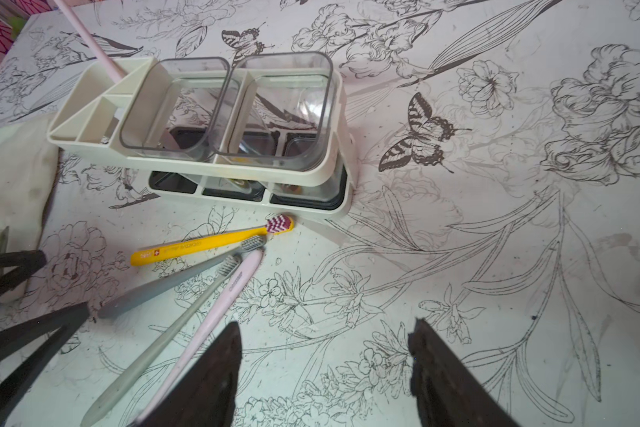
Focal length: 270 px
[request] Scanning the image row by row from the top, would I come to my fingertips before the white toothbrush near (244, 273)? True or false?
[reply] False.
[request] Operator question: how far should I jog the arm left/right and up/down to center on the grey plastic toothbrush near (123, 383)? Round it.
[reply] Left 19 cm, then down 17 cm.
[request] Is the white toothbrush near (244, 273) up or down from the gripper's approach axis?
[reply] Down.
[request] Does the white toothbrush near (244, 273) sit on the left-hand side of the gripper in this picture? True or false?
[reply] True.
